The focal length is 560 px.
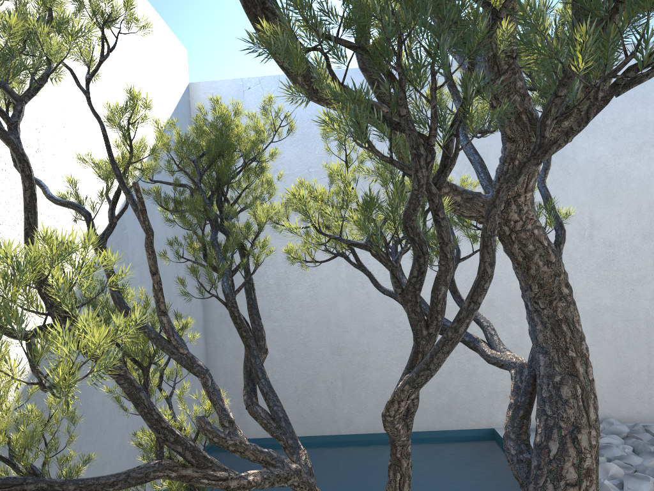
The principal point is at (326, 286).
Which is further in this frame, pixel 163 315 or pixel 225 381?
pixel 225 381

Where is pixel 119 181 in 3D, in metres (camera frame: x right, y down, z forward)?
(-0.50, -0.25, 1.36)

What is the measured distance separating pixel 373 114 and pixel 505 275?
11.9ft

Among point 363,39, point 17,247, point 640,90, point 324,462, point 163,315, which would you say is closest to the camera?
point 17,247

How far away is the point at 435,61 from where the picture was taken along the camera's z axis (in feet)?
2.32

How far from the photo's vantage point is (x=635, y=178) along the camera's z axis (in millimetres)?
4113

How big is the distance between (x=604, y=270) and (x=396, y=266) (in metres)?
3.65

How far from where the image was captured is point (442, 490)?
3193 millimetres

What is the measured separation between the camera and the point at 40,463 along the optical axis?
213 cm

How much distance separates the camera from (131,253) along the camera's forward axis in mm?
3078

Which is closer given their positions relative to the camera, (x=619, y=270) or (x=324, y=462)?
(x=324, y=462)

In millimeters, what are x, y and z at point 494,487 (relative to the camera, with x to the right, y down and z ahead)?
(941, 1132, 3184)

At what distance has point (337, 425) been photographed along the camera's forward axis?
14.1 feet

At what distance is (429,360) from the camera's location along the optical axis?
0.92 meters

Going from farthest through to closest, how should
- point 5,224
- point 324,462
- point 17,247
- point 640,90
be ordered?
1. point 640,90
2. point 324,462
3. point 5,224
4. point 17,247

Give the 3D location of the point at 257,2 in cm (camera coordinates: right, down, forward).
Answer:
(-12, -49, 97)

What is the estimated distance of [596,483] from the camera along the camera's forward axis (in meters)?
1.25

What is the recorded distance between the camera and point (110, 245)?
283 centimetres

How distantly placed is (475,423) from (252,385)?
302 cm

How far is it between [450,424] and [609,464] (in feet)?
4.24

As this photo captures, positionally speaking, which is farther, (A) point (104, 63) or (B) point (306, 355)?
(B) point (306, 355)

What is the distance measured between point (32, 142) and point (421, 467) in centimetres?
281

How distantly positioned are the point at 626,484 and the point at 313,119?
3.12m
